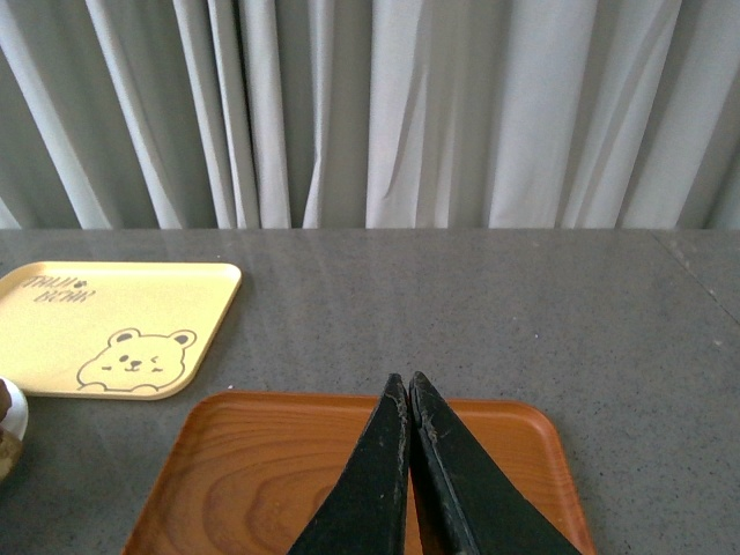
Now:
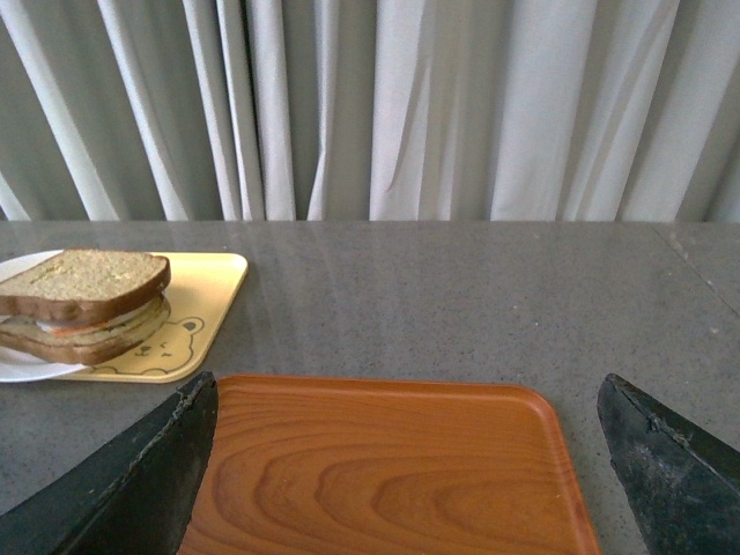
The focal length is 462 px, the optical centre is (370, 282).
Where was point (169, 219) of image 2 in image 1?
[162, 227]
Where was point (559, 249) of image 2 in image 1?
[558, 257]
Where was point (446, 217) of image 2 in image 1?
[444, 225]
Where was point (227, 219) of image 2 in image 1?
[221, 227]
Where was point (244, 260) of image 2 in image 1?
[238, 270]
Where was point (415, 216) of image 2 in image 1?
[412, 224]
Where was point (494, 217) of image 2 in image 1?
[492, 225]
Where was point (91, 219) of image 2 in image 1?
[83, 227]
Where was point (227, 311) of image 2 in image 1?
[220, 324]
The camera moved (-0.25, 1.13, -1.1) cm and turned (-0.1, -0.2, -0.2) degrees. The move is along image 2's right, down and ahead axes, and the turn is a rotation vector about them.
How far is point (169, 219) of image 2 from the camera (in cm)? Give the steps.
Match in image 1: (162, 227)
Lens distortion: small
Corrected for the turn = (162, 227) rotated by (0.1, 0.2, 0.2) degrees = (164, 226)
Parallax in y = 226 - 219 = 7 px, too small to triangulate
Estimated depth ≈ 72.7 cm
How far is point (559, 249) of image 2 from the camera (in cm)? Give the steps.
Match in image 1: (558, 257)
Lens distortion: small
Corrected for the turn = (558, 257) rotated by (0.1, 0.2, 0.2) degrees = (560, 257)
Parallax in y = 257 - 249 = 8 px, too small to triangulate
Estimated depth ≈ 61.7 cm
